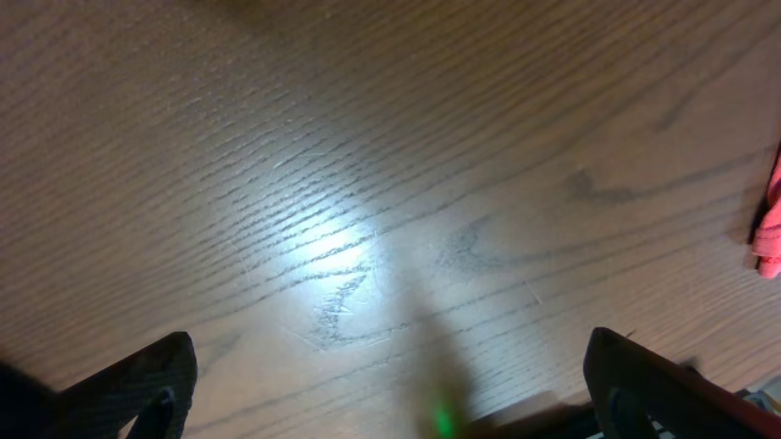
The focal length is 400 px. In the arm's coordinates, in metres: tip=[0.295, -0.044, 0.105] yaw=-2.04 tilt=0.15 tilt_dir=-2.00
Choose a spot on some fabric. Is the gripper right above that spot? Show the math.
Fabric: at (769, 232)
Where the gripper would land: (353, 191)
Offset right in the picture ≈ 0.251 m
Offset up in the picture ≈ -0.033 m
Picture right, in the arm's axes = (cos(yaw), sin(yaw)) = (cos(-2.04), sin(-2.04)) = (-0.452, -0.892)
Picture up, in the arm's axes = (-sin(yaw), cos(yaw)) = (0.892, -0.452)
Move = offset right · picture right + offset up · picture up = 0.251 · (-0.452, -0.892) + (-0.033) · (0.892, -0.452) = (-0.143, -0.209) m
Target = tip + move = (0.295, -0.044) + (-0.143, -0.209) = (0.152, -0.253) m
Length of the move = √((-0.143)² + (-0.209)²) = 0.253 m
Lined up (within 0.02 m)? 0.253 ≥ 0.02, so no
